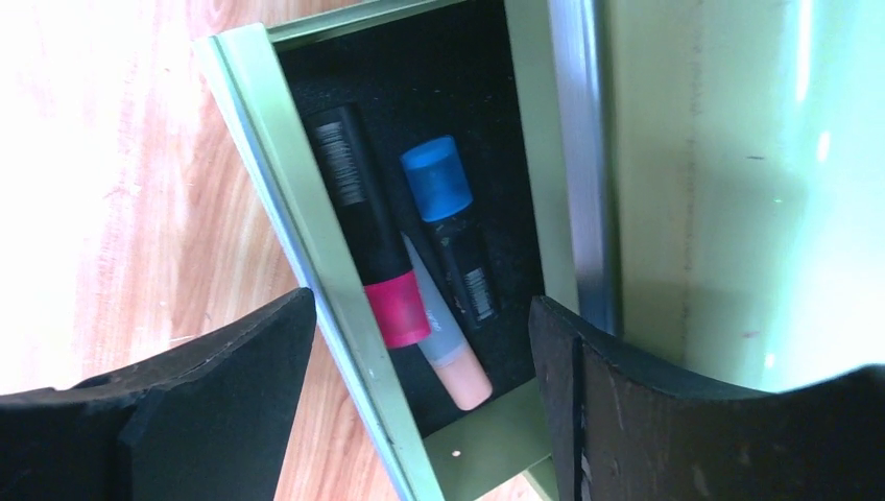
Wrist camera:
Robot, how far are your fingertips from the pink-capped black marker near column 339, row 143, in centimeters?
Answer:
Roughly 7.0 centimeters.
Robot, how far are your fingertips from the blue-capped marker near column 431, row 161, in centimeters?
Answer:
Roughly 7.3 centimeters.
